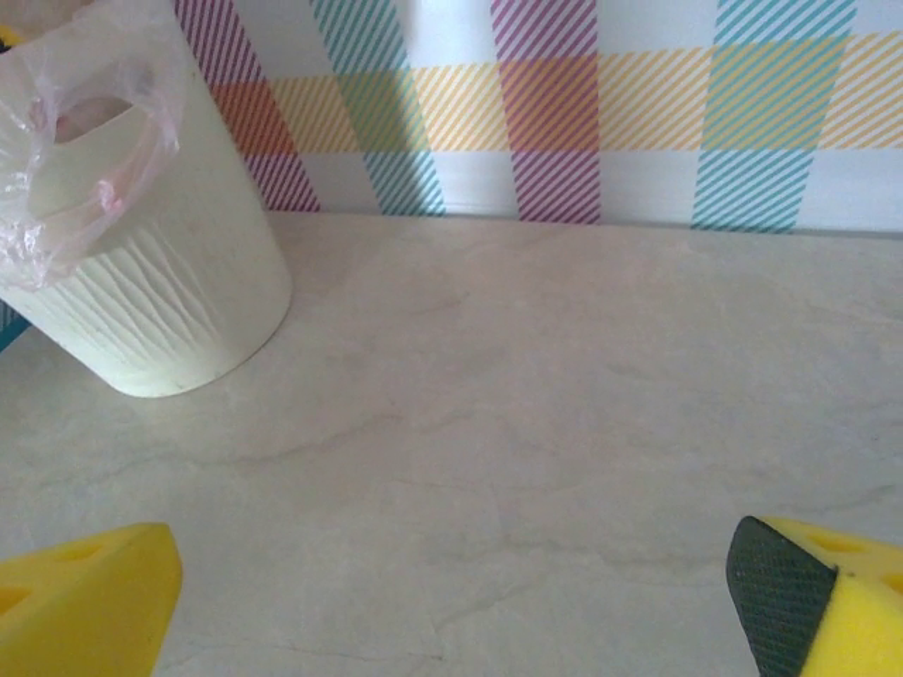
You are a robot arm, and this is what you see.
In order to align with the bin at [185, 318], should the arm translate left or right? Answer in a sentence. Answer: In this image, the bin at [185, 318] sits on the gripper's left.
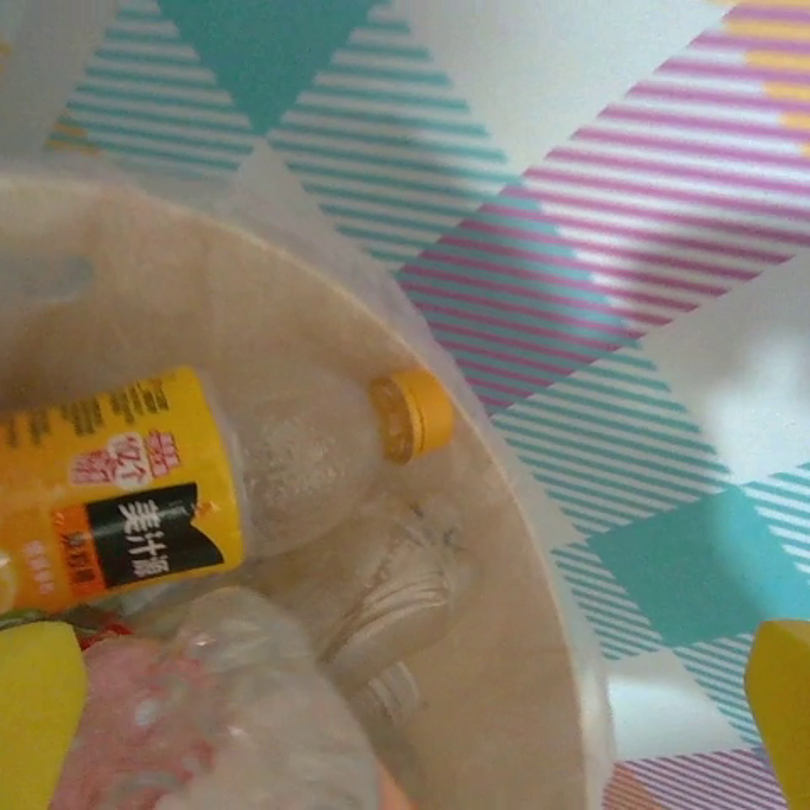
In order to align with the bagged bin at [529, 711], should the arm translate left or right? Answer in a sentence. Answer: In this image, the bagged bin at [529, 711] sits on the gripper's right.
